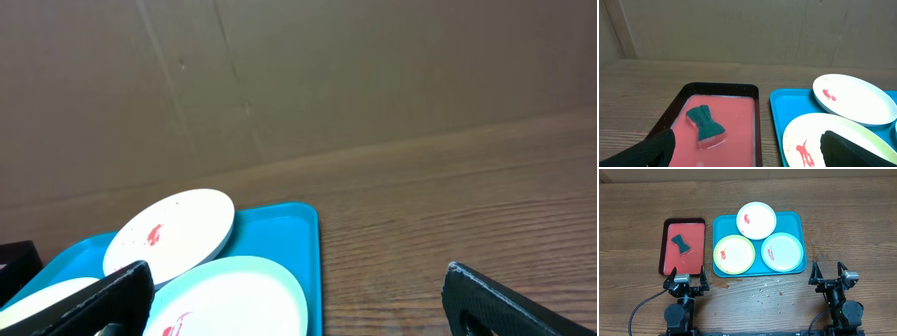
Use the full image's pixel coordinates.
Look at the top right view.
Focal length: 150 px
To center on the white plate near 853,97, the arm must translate right.
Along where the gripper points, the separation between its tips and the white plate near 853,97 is 27.3 centimeters.
